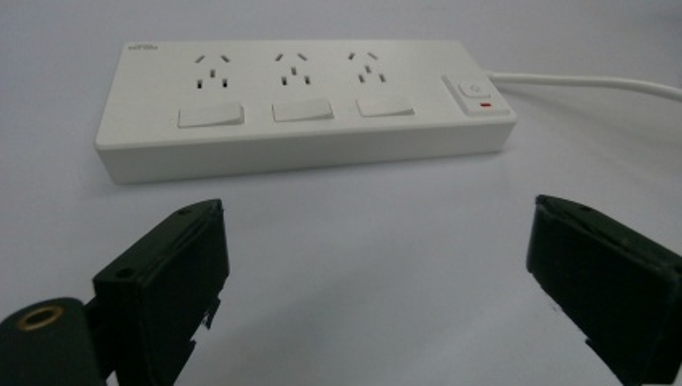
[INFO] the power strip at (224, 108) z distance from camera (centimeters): 17
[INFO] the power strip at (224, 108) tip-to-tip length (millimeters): 208
